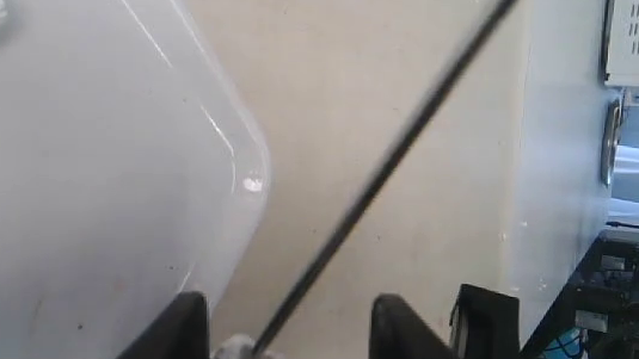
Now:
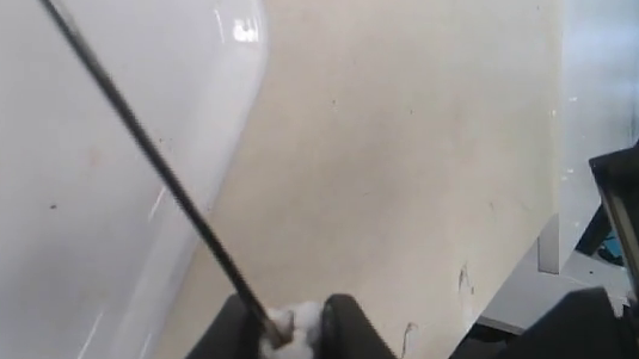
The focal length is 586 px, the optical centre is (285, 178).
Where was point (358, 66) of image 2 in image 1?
[339, 201]
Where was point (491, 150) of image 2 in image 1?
[445, 271]
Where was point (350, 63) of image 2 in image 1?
[333, 200]
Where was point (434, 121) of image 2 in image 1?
[398, 246]
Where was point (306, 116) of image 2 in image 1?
[291, 246]
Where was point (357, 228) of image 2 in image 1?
[321, 344]
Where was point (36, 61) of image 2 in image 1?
[94, 212]
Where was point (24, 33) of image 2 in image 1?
[89, 191]
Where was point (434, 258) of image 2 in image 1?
out of view
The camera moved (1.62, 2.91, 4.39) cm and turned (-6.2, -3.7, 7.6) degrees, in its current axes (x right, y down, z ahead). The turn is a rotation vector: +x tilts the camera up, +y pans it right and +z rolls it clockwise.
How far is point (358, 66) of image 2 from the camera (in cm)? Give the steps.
In image 1: (339, 201)
Lens distortion: small
Corrected for the turn = (339, 201) rotated by (6.2, 3.7, -7.6) degrees = (376, 128)
Disparity in y = 128 - 66 = 62 px
Pixels from centre = 128 - 178 = -50 px
Depth = (focal length * move down - pixels from centre * move ahead) / disparity = (586 * 2.91 - (-50) * 4.39) / 62 = (1705.26 - (-219.5)) / 62 = 1924.76 / 62 = 31.0 cm
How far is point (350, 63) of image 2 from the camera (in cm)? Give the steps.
In image 1: (333, 200)
Lens distortion: small
Corrected for the turn = (333, 200) rotated by (6.2, 3.7, -7.6) degrees = (370, 127)
Disparity in y = 127 - 63 = 64 px
Pixels from centre = 127 - 178 = -51 px
Depth = (focal length * move down - pixels from centre * move ahead) / disparity = (586 * 2.91 - (-51) * 4.39) / 64 = (1705.26 - (-223.89)) / 64 = 1929.15 / 64 = 30.1 cm
